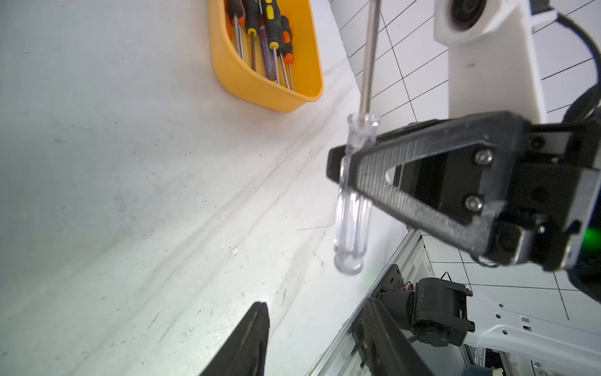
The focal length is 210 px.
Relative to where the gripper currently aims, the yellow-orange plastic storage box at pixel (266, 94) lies 2.2 inches to the left and 2.6 inches up.
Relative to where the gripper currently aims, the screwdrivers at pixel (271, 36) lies 2.3 inches to the left and 5.4 inches up.
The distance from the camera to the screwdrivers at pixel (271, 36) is 12.9 inches.
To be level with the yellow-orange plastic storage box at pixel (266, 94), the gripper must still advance 9.7 inches.
